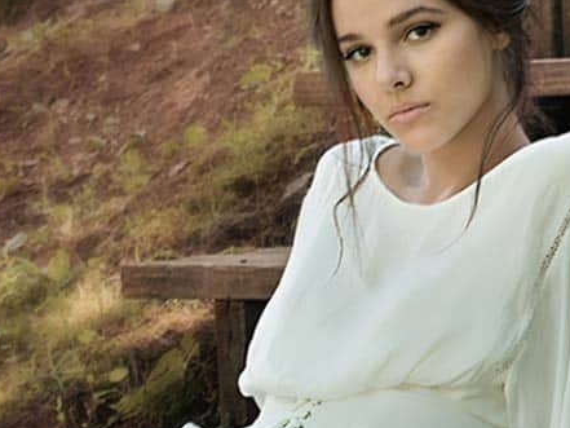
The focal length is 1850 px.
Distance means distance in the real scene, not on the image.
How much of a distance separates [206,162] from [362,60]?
1.93 meters

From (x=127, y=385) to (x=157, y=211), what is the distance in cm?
68

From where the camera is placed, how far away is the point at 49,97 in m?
4.89

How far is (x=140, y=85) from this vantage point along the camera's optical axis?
477cm

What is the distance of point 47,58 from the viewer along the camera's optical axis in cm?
503

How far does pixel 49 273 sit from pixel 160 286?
1.23 meters

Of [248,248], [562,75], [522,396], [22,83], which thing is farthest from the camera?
[22,83]

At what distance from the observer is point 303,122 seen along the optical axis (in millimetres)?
4201

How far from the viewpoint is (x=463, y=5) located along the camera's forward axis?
7.59 feet

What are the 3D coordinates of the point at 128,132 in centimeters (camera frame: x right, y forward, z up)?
(-39, 460, 20)

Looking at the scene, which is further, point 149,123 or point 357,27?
point 149,123

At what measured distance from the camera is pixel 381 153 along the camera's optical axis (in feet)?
8.56

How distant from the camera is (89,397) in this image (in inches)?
144

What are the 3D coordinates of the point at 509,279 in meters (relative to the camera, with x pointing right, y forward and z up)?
(0.28, 2.29, -0.08)

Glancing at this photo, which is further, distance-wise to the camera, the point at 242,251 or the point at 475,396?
the point at 242,251

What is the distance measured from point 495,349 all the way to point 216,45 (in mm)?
2581

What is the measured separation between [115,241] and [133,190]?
7.4 inches

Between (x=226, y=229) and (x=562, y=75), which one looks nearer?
(x=562, y=75)

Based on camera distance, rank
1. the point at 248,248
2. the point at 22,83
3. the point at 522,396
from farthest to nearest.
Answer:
the point at 22,83
the point at 248,248
the point at 522,396

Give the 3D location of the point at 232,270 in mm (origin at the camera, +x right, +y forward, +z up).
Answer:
(-86, 2988, -92)

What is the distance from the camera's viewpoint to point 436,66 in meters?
2.31

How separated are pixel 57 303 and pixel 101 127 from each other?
0.73m

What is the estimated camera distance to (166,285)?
3.02m
